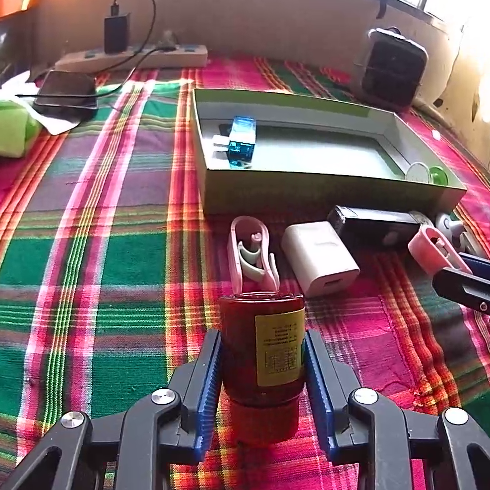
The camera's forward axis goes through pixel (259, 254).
- Using a camera-centered coordinate system with x right, y down, z forward, where is the pink clip, in centimetres?
= -0.4, -0.5, 16.9
- Estimate the offset from the camera to the red bottle in centimetres, expressed along x right, y down, z forward.
= 0.1, 2.9, 9.8
